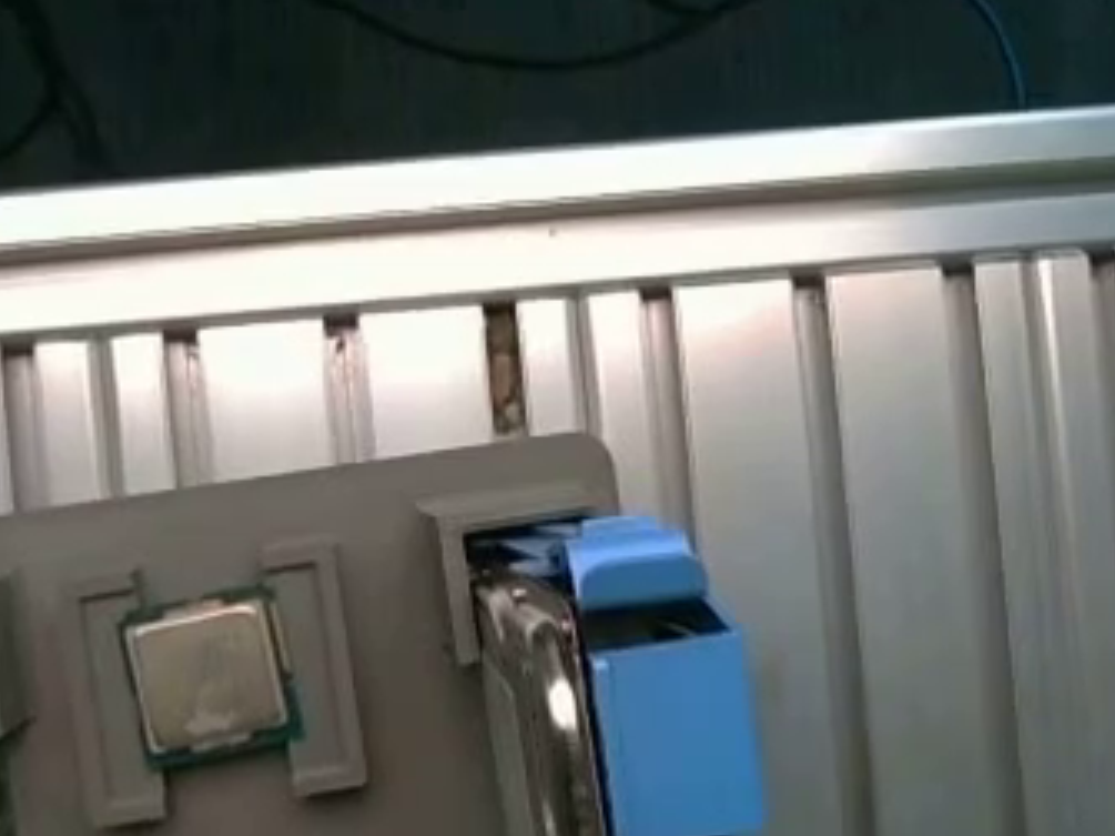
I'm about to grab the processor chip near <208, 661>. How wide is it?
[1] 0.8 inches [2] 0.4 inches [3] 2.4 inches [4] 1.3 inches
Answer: 4
